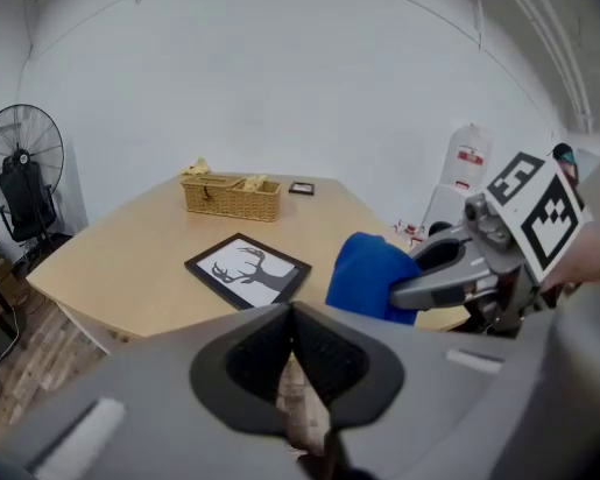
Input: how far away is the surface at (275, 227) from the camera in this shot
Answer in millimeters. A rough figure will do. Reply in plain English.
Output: The surface at (275, 227) lies at roughly 477 mm from the camera.
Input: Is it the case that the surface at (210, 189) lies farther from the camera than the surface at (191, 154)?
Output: no
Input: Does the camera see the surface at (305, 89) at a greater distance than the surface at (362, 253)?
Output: yes
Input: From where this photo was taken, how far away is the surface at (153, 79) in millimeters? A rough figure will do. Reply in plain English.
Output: Along the camera's viewing axis, the surface at (153, 79) is 587 mm out.
